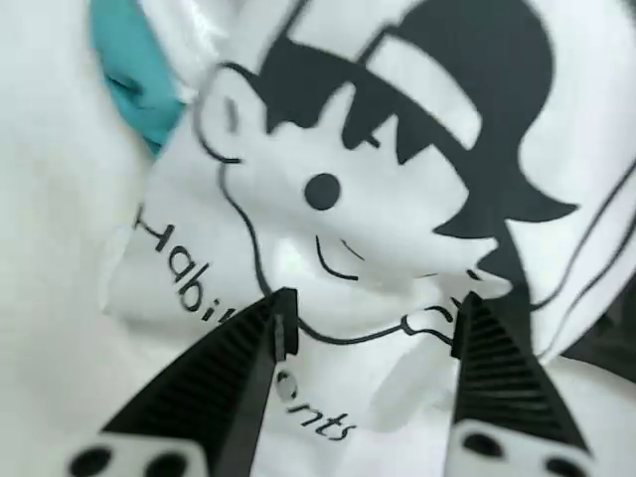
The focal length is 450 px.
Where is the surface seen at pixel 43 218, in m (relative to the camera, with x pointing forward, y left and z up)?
(0.231, 0.141, 0.010)

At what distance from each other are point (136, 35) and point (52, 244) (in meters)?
0.115

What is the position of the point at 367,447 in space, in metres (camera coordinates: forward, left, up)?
(0.231, -0.025, -0.107)

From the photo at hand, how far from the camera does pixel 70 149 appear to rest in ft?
0.722

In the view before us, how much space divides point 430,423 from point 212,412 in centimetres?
16.7

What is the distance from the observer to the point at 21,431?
0.875 feet

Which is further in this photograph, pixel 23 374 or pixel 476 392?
pixel 23 374

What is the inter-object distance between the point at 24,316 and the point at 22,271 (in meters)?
0.026

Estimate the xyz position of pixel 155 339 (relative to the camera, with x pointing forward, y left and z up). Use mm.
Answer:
(237, 85, -53)

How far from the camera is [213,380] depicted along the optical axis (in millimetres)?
95

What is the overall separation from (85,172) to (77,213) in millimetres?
22

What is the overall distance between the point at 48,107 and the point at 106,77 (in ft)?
0.116

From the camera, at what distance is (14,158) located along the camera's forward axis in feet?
0.741

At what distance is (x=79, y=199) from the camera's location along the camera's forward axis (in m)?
0.225

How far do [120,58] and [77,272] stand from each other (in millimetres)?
111

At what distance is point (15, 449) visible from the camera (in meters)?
0.271

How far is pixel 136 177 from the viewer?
0.715 feet

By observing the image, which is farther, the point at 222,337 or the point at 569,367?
the point at 569,367

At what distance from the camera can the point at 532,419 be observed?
8.4cm

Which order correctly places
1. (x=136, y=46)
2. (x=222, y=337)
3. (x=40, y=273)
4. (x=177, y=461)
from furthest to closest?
(x=40, y=273)
(x=136, y=46)
(x=222, y=337)
(x=177, y=461)

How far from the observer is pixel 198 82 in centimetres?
20.2

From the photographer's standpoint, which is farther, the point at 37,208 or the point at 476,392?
the point at 37,208

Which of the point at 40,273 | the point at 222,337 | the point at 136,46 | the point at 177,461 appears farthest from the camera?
the point at 40,273
